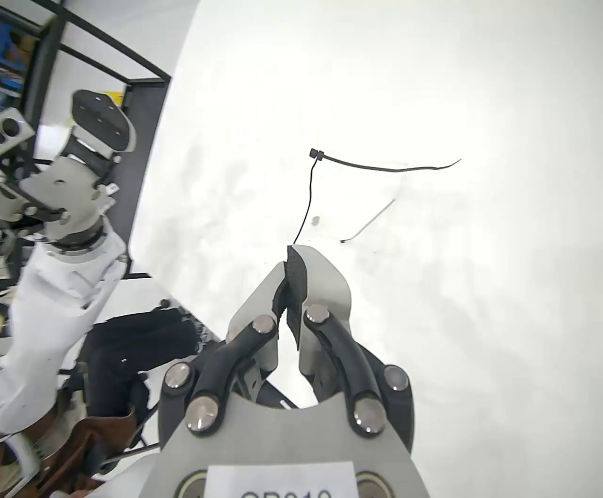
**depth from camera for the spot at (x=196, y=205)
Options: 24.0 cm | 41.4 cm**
41.4 cm

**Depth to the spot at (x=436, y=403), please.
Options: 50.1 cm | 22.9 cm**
22.9 cm

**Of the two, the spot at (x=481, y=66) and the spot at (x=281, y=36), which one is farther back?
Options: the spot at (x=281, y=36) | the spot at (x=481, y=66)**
the spot at (x=281, y=36)

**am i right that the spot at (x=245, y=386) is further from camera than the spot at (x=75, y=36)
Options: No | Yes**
No

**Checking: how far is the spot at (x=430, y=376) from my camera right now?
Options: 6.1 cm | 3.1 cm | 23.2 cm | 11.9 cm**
23.2 cm

